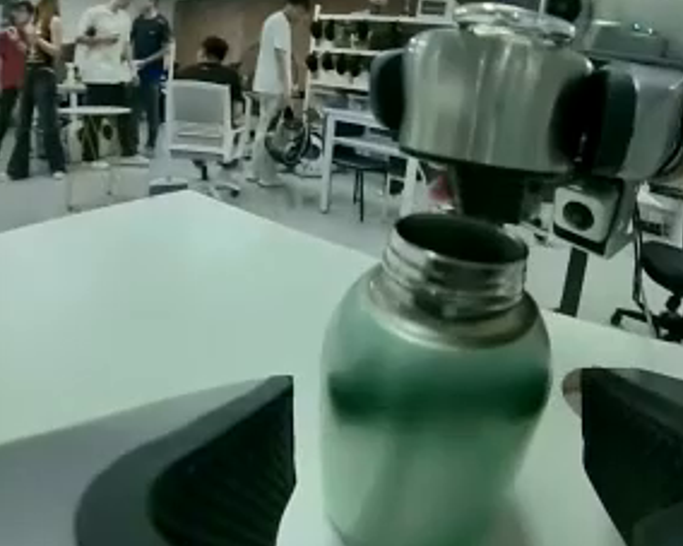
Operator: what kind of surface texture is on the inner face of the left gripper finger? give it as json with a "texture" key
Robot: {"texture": "fine ridges"}
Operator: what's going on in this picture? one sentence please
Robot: an open green bottle stands on a pale table between two dark gripper fingers, with a metallic robot part just above it and people in the room behind.
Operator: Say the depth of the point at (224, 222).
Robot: 1.3 feet
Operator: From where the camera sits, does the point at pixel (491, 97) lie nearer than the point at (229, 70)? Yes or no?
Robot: yes
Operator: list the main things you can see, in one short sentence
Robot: there's a green bottle, a pale tabletop, gripper fingers, a metallic robot part, chairs, shelves and several people.
